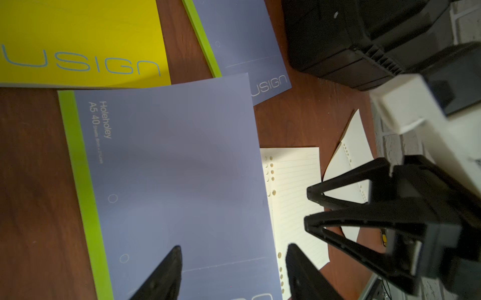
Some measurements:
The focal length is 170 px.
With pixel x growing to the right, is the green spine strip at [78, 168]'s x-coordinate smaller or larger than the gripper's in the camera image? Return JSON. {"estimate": "smaller"}
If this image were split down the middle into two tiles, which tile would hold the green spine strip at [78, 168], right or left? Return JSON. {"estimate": "left"}
